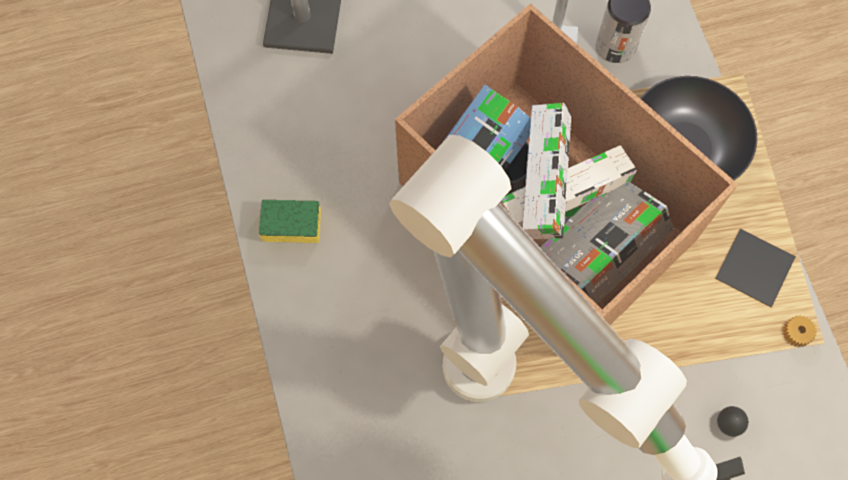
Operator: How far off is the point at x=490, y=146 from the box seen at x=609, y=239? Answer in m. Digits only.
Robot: 0.21
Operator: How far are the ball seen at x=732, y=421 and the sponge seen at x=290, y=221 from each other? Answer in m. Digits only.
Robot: 0.69
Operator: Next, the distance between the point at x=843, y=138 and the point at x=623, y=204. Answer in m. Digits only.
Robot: 1.15
